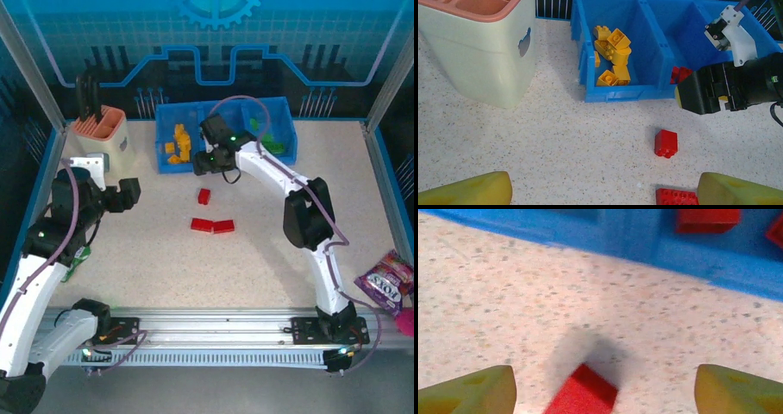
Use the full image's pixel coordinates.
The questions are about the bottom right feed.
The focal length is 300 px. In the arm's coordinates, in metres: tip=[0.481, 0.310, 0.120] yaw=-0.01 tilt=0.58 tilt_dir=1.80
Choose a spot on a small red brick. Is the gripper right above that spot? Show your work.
Small red brick: at (578, 412)
Where the gripper would land: (628, 338)
Gap right in the picture: about -0.027 m
Gap up in the picture: about -0.038 m
Picture right, in the arm's axes = (cos(yaw), sin(yaw)) = (cos(-0.01), sin(-0.01)) = (1.000, -0.010)
Picture up, in the arm's axes = (-sin(yaw), cos(yaw)) = (0.010, 1.000)
Move = gap right * picture right + gap up * picture up = -0.027 * (1.000, -0.010) + (-0.038) * (0.010, 1.000) = (-0.027, -0.038) m
New position = tip + move = (0.481, 0.310) + (-0.027, -0.038) = (0.454, 0.272) m
Length of the move = sqrt((-0.027)^2 + (-0.038)^2) = 0.047 m
Lined up (within 0.02 m)? 0.047 >= 0.02, so no
